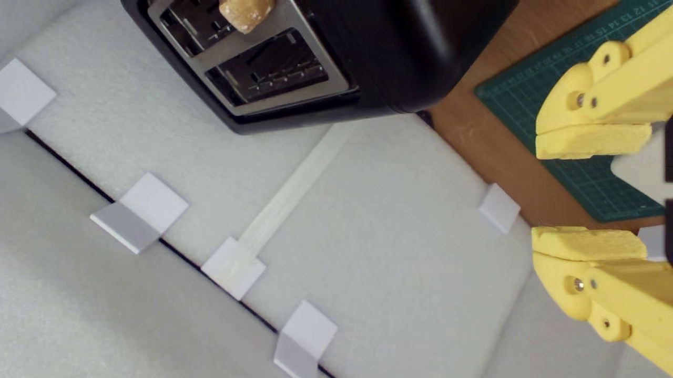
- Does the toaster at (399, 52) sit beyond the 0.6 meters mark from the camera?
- Nope.
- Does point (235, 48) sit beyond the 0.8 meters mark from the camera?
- Nope.
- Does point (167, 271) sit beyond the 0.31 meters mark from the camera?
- Yep.
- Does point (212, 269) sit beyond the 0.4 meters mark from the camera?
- Yep.
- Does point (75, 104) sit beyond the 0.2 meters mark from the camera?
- Yep.
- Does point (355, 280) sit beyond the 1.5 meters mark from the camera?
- Nope.
